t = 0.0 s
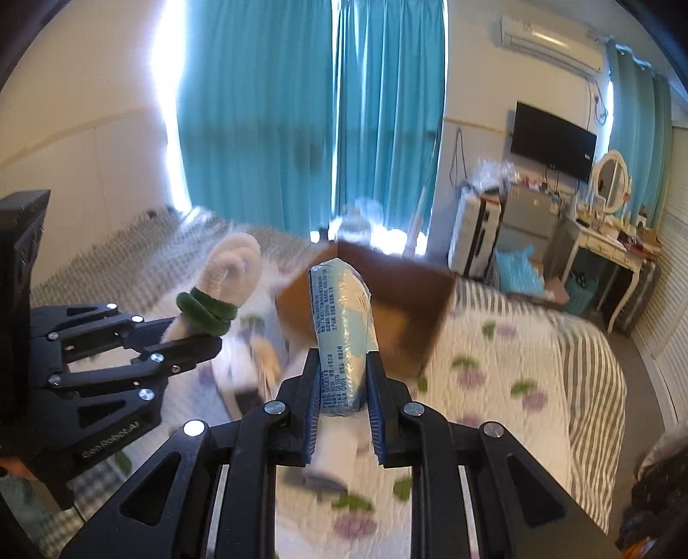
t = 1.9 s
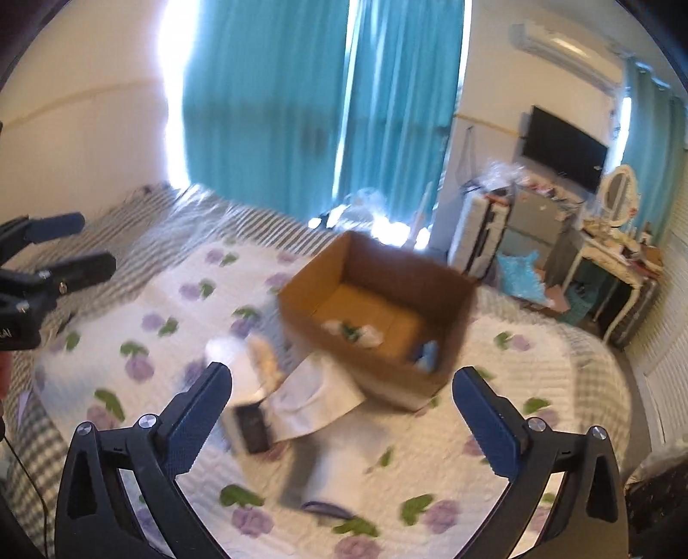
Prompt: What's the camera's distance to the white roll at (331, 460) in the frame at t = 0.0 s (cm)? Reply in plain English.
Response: In camera coordinates, the white roll at (331, 460) in the frame at t = 0.0 s has a depth of 23cm.

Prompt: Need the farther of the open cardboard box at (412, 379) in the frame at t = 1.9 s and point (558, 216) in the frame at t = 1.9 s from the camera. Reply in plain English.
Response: Looking at the open cardboard box at (412, 379) in the frame at t = 1.9 s and point (558, 216) in the frame at t = 1.9 s, the one further back is point (558, 216) in the frame at t = 1.9 s.

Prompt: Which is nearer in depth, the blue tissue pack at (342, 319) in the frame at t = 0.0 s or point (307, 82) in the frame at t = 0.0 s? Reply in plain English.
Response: Looking at the blue tissue pack at (342, 319) in the frame at t = 0.0 s and point (307, 82) in the frame at t = 0.0 s, the camera sits closer to the blue tissue pack at (342, 319) in the frame at t = 0.0 s.

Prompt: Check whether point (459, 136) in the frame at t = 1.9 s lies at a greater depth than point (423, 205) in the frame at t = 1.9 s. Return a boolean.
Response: false

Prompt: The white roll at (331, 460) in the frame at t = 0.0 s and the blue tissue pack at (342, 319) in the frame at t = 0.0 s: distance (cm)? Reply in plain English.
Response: The actual distance between the white roll at (331, 460) in the frame at t = 0.0 s and the blue tissue pack at (342, 319) in the frame at t = 0.0 s is close to 21cm.

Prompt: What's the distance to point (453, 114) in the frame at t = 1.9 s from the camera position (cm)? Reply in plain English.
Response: Relative to the camera, point (453, 114) in the frame at t = 1.9 s sits at a depth of 166cm.

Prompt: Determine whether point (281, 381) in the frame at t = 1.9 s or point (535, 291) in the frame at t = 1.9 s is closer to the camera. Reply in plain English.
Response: In the depth comparison of point (281, 381) in the frame at t = 1.9 s and point (535, 291) in the frame at t = 1.9 s, the closer one is point (281, 381) in the frame at t = 1.9 s.

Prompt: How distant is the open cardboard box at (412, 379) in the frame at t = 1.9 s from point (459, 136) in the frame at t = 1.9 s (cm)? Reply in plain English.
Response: Straight-line distance, point (459, 136) in the frame at t = 1.9 s to the open cardboard box at (412, 379) in the frame at t = 1.9 s: 206cm.

